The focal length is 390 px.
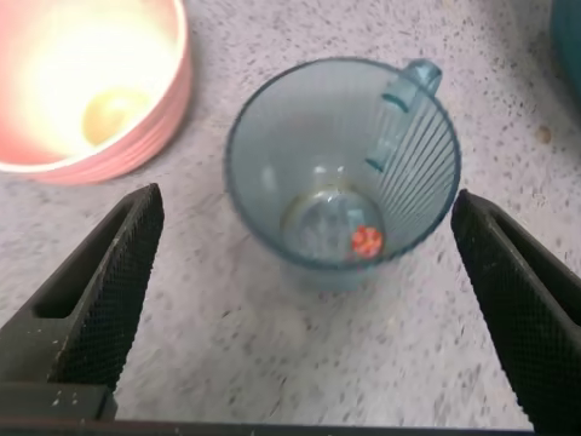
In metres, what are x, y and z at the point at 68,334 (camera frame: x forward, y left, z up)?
(0.068, 0.040, -0.021)

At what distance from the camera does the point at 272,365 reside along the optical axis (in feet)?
0.73

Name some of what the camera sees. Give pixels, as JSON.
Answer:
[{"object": "ribbed translucent blue-grey plastic cup", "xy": [343, 170]}]

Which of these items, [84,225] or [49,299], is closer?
[49,299]

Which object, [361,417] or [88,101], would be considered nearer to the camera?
[361,417]

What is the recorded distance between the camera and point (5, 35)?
241mm

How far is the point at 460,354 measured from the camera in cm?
21.7

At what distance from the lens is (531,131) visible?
9.97 inches

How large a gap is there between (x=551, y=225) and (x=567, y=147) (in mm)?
54

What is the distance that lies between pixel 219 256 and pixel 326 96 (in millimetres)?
121

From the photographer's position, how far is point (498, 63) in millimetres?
272

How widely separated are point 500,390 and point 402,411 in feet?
0.17

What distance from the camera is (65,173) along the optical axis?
19.8cm

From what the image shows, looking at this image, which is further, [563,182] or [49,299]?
[563,182]

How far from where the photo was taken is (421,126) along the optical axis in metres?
0.16

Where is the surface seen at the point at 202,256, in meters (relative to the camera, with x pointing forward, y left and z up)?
(0.246, 0.056, -0.024)

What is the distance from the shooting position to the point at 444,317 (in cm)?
22.3

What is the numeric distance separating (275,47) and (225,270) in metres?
0.17
